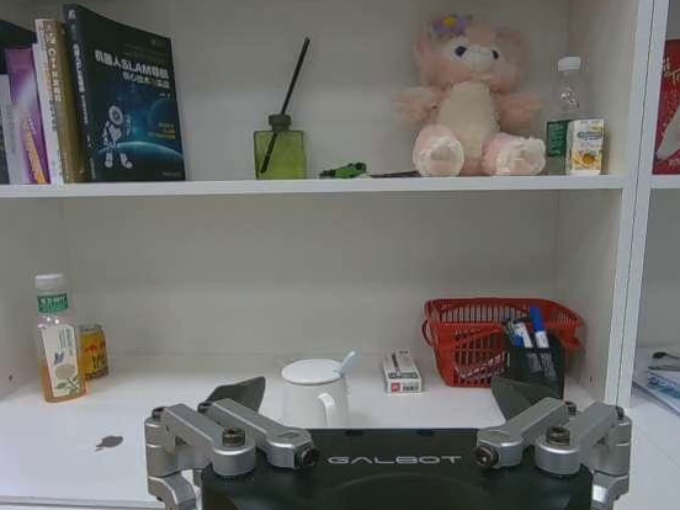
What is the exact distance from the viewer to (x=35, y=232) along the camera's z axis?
888mm

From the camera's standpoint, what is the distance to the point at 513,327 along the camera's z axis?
2.344 ft

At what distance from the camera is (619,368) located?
69.3 cm

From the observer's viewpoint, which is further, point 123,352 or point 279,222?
point 123,352

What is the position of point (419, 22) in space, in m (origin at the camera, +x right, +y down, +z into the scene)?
(0.141, -0.409, 0.862)

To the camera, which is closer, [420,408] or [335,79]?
[420,408]

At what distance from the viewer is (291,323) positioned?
3.166ft

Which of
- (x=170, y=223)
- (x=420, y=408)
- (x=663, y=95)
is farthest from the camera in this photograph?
(x=170, y=223)

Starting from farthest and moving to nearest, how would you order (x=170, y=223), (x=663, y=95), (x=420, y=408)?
(x=170, y=223) > (x=663, y=95) > (x=420, y=408)

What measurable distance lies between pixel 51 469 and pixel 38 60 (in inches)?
22.98

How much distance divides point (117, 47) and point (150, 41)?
0.254ft

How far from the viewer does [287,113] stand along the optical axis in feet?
2.980

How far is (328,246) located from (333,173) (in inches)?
7.49

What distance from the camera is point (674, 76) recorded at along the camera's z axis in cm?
78.0

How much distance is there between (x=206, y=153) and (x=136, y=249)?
0.240 meters

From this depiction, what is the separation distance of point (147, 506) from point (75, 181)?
0.497 meters

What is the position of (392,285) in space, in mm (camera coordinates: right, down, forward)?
(103, 60, 938)

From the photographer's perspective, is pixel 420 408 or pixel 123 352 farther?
pixel 123 352

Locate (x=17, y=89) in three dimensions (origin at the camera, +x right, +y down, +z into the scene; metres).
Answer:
(-0.492, -0.253, 0.762)

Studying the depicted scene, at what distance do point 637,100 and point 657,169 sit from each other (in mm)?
188

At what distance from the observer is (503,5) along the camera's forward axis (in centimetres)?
84.7

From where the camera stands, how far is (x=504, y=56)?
2.600ft

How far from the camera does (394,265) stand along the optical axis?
93.3 centimetres
